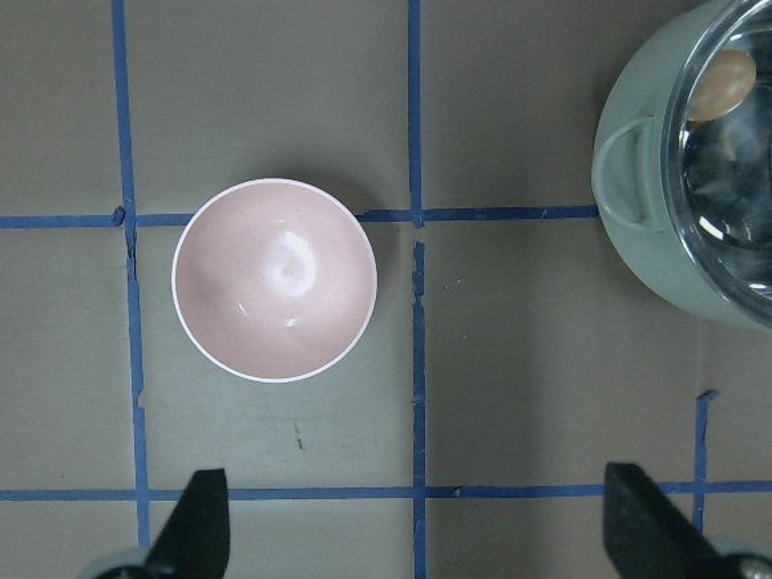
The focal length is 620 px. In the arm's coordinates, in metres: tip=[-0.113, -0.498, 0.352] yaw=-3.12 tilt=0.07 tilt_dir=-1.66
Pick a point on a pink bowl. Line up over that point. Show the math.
Pink bowl: pixel (275, 279)
Spot straight below the gripper: (379, 311)
Gap right in the image ≈ -0.084 m
Gap up in the image ≈ 0.030 m
Image right, in the arm's axes = (cos(yaw), sin(yaw)) = (cos(-3.12), sin(-3.12)) = (-1.000, -0.022)
Image up, in the arm's axes = (-sin(yaw), cos(yaw)) = (0.022, -1.000)
Move = gap right · image right + gap up · image up = -0.084 · (-1.000, -0.022) + 0.030 · (0.022, -1.000) = (0.085, -0.028) m
Target = tip + move = (-0.113, -0.498) + (0.085, -0.028) = (-0.028, -0.526) m
Length of the move = √(0.085² + (-0.028)²) = 0.089 m
Lined up to begin with (within 0.02 m)? 0.089 ≥ 0.02, so no
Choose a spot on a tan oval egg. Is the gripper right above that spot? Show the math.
Tan oval egg: pixel (727, 81)
Spot straight below the gripper: (379, 311)
Gap right in the image ≈ 0.245 m
Gap up in the image ≈ 0.166 m
Image right, in the arm's axes = (cos(yaw), sin(yaw)) = (cos(-3.12), sin(-3.12)) = (-1.000, -0.022)
Image up, in the arm's axes = (-sin(yaw), cos(yaw)) = (0.022, -1.000)
Move = gap right · image right + gap up · image up = 0.245 · (-1.000, -0.022) + 0.166 · (0.022, -1.000) = (-0.241, -0.171) m
Target = tip + move = (-0.113, -0.498) + (-0.241, -0.171) = (-0.354, -0.669) m
Length of the move = √((-0.241)² + (-0.171)²) = 0.296 m
Lined up (within 0.02 m)? 0.296 ≥ 0.02, so no
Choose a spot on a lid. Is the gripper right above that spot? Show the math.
Lid: pixel (724, 126)
Spot straight below the gripper: (379, 311)
Gap right in the image ≈ 0.262 m
Gap up in the image ≈ 0.139 m
Image right, in the arm's axes = (cos(yaw), sin(yaw)) = (cos(-3.12), sin(-3.12)) = (-1.000, -0.022)
Image up, in the arm's axes = (-sin(yaw), cos(yaw)) = (0.022, -1.000)
Move = gap right · image right + gap up · image up = 0.262 · (-1.000, -0.022) + 0.139 · (0.022, -1.000) = (-0.259, -0.145) m
Target = tip + move = (-0.113, -0.498) + (-0.259, -0.145) = (-0.372, -0.643) m
Length of the move = √((-0.259)² + (-0.145)²) = 0.297 m
Lined up (within 0.02 m)? 0.297 ≥ 0.02, so no
